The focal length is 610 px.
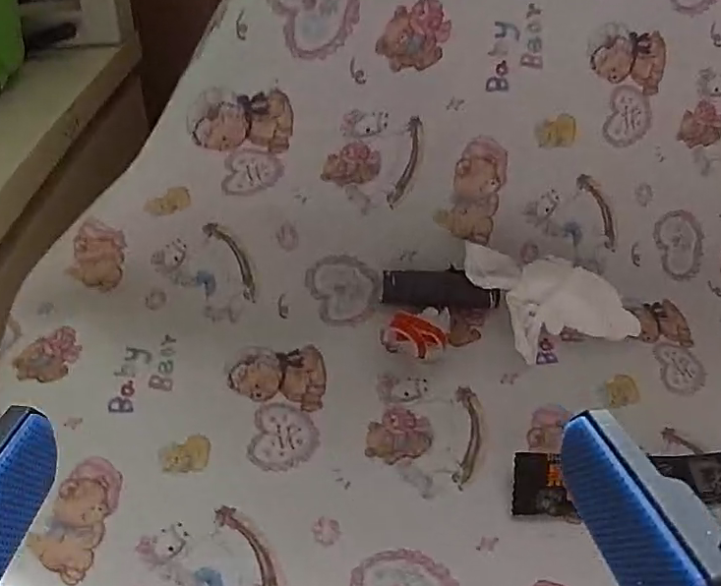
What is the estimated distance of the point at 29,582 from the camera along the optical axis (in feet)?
0.527

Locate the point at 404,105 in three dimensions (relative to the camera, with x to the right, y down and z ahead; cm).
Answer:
(1.8, -7.4, 23.2)

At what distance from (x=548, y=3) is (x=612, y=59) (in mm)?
38

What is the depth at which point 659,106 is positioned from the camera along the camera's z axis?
9.49 inches

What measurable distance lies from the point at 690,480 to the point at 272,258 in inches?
7.60

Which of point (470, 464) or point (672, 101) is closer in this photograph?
point (470, 464)

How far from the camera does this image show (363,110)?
225 mm

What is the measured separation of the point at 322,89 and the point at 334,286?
0.282 ft

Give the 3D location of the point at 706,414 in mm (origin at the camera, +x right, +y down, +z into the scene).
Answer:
(145, 53, 220)

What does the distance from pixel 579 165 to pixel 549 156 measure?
16mm

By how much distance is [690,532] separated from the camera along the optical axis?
0.240 feet

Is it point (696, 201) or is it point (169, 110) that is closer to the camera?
point (169, 110)

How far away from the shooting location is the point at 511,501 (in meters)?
0.196

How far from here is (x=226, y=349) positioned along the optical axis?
23.6 centimetres

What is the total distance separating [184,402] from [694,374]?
8.35 inches

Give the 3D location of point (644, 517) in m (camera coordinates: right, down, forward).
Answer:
(0.043, 0.034, 0.080)

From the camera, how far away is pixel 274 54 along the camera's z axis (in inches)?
7.76

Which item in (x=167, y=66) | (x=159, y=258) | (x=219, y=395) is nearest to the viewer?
(x=219, y=395)

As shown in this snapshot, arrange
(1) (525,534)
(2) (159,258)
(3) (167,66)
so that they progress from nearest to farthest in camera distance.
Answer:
1. (1) (525,534)
2. (2) (159,258)
3. (3) (167,66)

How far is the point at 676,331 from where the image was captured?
0.252 metres

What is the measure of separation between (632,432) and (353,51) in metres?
0.179

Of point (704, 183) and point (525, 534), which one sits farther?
point (704, 183)

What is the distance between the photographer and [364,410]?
0.221 meters
